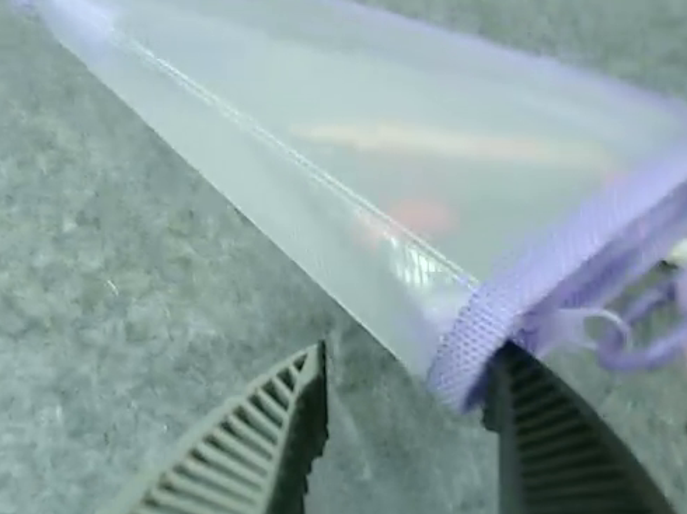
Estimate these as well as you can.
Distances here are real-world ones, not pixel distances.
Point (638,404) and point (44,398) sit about 7.7 inches from each other.
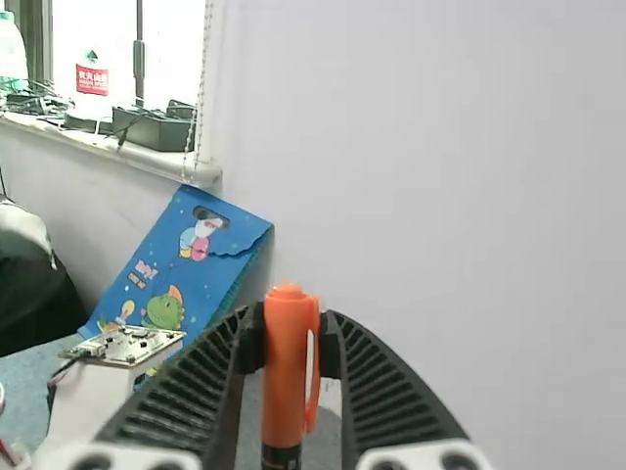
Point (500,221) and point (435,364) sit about 6.6 inches from each other.
